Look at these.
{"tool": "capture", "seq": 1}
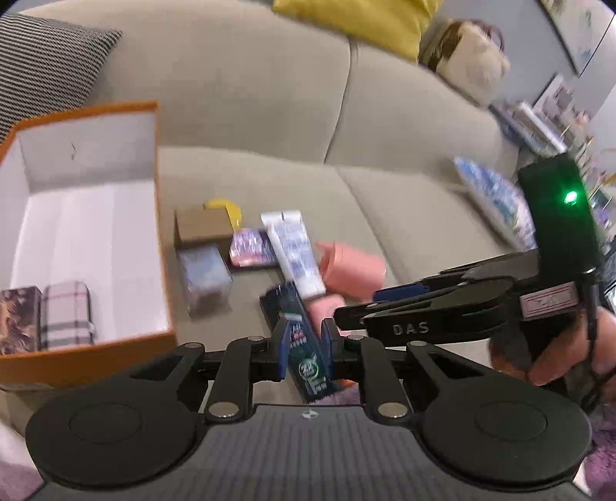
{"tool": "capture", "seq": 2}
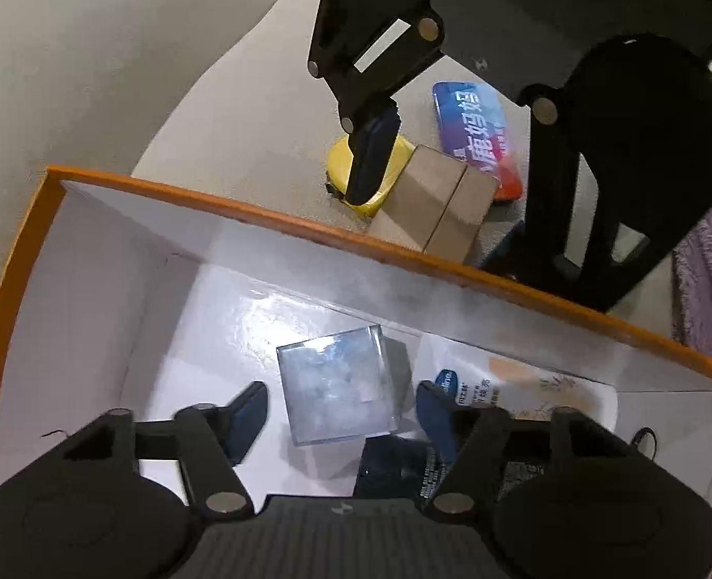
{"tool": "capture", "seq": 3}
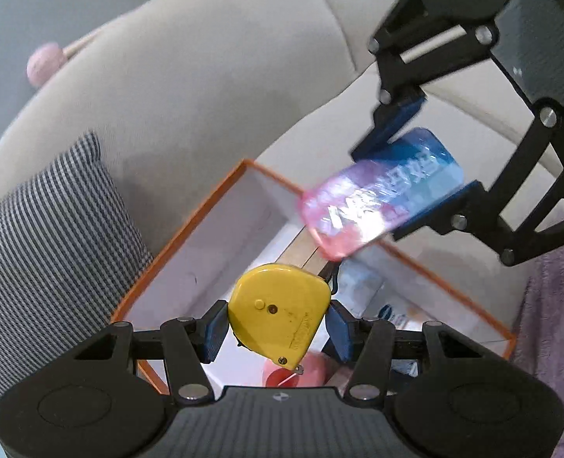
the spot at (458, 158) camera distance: 14.3 inches
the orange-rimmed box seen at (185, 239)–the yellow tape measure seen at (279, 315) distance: 7.2 inches
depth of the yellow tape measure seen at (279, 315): 5.2 inches
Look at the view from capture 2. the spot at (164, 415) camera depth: 7.8 inches
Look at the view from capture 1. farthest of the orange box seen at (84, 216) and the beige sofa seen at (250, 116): the beige sofa
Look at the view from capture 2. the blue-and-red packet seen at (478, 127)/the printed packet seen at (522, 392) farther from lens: the blue-and-red packet
